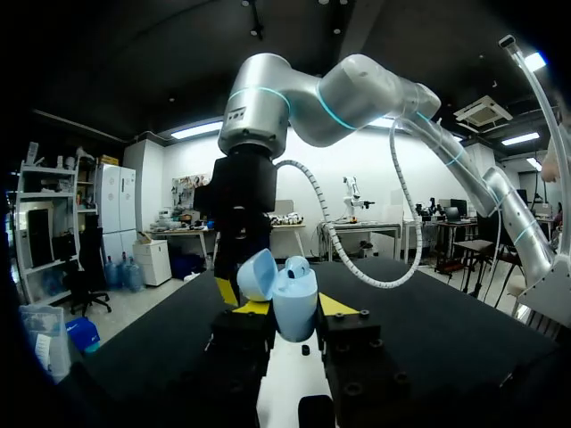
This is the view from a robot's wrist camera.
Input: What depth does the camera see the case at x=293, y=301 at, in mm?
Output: 83
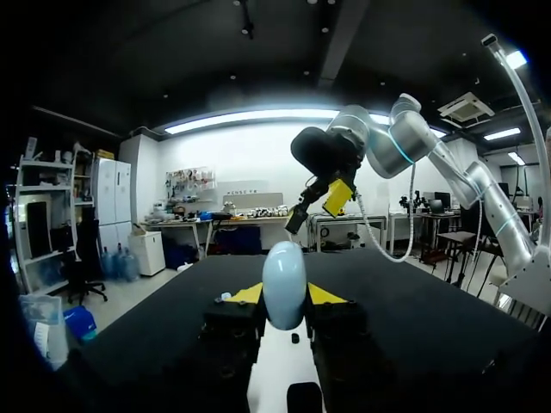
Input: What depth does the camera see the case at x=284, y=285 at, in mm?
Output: 84
